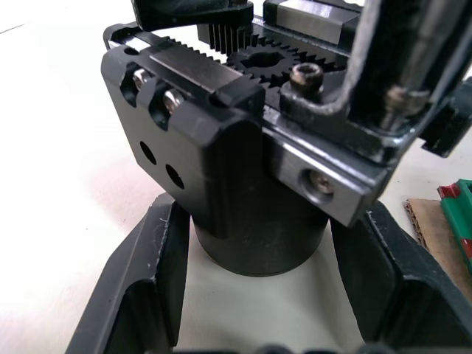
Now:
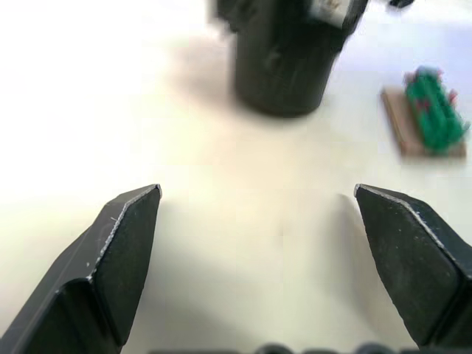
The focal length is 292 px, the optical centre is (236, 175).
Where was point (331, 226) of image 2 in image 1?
out of view
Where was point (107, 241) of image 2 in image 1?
on the gripper
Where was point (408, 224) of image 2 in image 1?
on the gripper
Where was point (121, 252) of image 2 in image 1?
on the gripper
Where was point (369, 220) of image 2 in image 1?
on the gripper
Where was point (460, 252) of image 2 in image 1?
on the gripper
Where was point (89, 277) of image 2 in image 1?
on the gripper
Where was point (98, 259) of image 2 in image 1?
on the gripper
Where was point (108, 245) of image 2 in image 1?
on the gripper
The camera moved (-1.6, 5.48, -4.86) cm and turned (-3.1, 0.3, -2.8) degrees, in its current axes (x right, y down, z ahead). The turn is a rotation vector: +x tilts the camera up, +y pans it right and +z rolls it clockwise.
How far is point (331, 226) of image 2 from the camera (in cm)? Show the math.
Same point in image 1: out of view, so can't triangulate
Estimated depth: about 10.1 cm
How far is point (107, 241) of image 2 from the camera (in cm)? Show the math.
Same point in image 1: it moves with the camera, so can't triangulate
Estimated depth: about 6.4 cm
